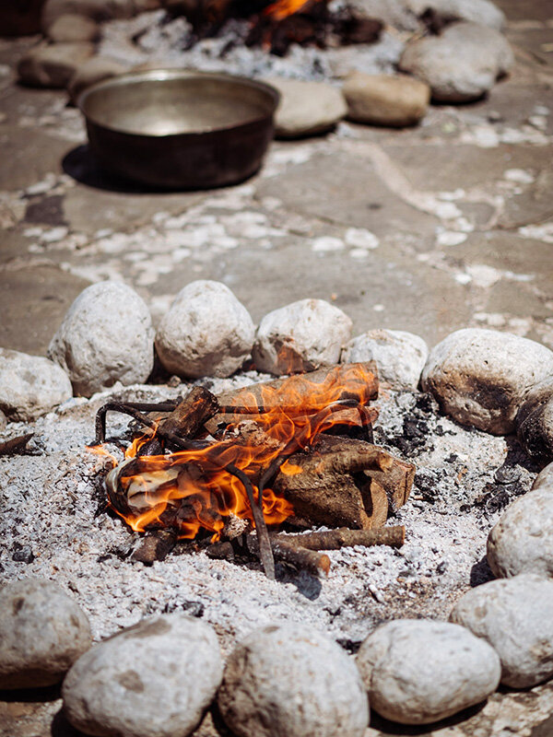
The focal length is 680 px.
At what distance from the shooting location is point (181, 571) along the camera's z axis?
2.54 meters

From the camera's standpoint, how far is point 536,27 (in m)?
9.21

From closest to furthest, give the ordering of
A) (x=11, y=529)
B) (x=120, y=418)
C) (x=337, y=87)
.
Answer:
1. (x=11, y=529)
2. (x=120, y=418)
3. (x=337, y=87)

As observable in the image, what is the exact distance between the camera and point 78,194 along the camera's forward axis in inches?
229

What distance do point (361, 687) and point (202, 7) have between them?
8.09 meters

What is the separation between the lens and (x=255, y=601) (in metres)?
2.43

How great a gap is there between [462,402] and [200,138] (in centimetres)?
330

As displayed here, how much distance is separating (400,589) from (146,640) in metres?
0.98

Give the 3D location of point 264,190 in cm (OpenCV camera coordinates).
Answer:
(-11, -152, 582)

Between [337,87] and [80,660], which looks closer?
[80,660]

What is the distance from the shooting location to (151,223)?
5.37 metres

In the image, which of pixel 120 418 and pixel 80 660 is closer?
pixel 80 660

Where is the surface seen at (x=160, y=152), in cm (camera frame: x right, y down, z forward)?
(-93, -173, 547)

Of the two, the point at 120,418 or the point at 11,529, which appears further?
the point at 120,418

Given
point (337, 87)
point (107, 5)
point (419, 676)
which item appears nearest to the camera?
point (419, 676)

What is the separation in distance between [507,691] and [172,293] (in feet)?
10.4

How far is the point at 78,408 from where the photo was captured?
3.39 meters

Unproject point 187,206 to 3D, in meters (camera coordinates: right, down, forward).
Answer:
(-0.73, -1.33, 5.59)

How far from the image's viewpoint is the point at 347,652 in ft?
7.45

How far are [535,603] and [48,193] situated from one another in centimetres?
518

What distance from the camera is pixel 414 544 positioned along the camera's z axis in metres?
2.70

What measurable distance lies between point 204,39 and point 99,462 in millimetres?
6564

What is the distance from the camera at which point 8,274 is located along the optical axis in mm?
4809
